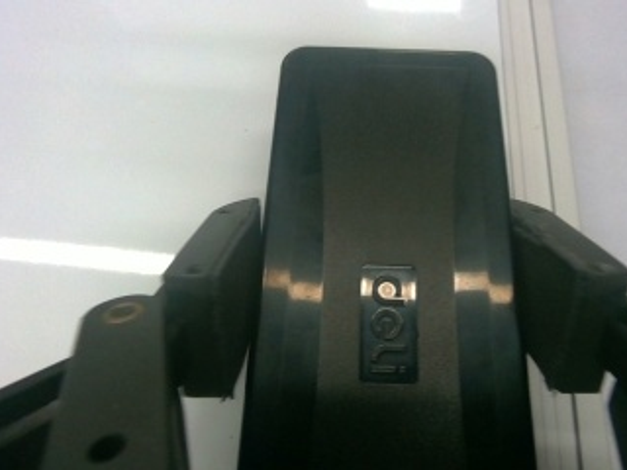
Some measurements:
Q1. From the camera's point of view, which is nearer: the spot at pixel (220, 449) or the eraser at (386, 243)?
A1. the eraser at (386, 243)

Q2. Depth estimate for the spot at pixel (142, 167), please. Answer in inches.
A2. about 5.3 in

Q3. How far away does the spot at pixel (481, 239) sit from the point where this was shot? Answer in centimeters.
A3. about 7.8 cm

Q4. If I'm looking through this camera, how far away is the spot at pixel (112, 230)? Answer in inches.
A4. about 5.0 in

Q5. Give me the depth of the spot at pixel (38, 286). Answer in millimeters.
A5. about 125 mm

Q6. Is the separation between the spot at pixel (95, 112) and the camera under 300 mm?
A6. yes

